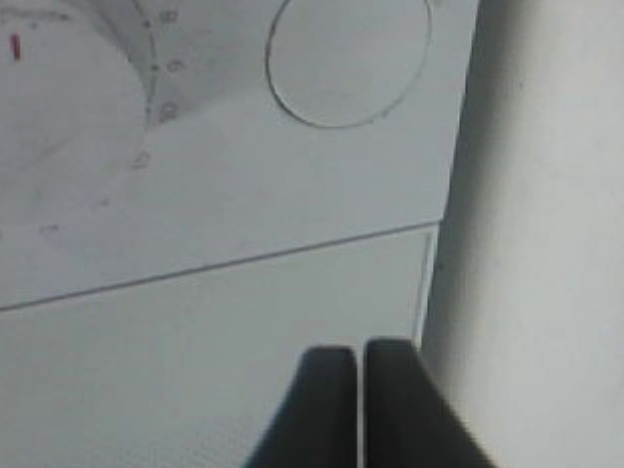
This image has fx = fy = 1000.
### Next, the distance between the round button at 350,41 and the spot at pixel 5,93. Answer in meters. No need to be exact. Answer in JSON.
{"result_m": 0.07}

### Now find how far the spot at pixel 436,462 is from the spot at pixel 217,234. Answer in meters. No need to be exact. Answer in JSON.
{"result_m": 0.11}

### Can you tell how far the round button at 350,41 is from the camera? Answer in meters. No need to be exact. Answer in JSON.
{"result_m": 0.19}

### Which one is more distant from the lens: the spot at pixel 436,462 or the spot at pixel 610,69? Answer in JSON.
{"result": "spot at pixel 610,69"}

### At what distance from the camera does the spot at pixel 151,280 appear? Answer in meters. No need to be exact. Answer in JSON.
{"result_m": 0.20}

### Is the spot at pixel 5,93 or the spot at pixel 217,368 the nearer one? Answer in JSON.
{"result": "spot at pixel 5,93"}

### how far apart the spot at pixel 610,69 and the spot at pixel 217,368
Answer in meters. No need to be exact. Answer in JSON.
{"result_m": 0.10}

